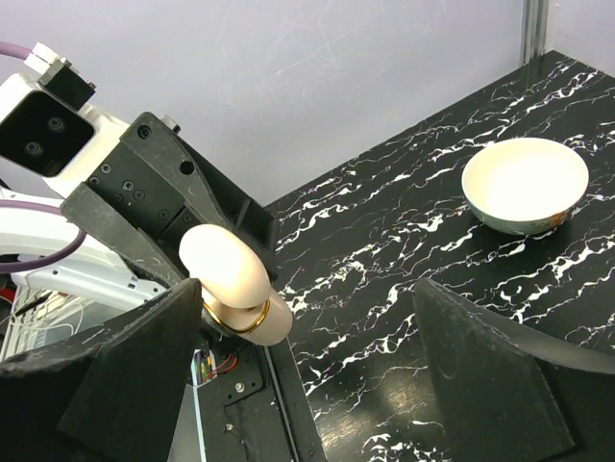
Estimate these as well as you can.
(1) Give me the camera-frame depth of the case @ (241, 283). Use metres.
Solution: The case @ (241, 283) sits about 0.138 metres away.
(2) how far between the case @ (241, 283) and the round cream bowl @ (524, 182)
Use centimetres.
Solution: My estimate is 55.2 centimetres.
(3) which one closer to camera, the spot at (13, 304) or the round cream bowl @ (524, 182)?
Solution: It's the round cream bowl @ (524, 182).
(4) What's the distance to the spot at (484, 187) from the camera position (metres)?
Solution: 0.565 metres, roughly.
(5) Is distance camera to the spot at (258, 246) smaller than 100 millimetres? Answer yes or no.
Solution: No
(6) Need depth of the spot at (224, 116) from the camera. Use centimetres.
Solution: 67.8 centimetres or so.
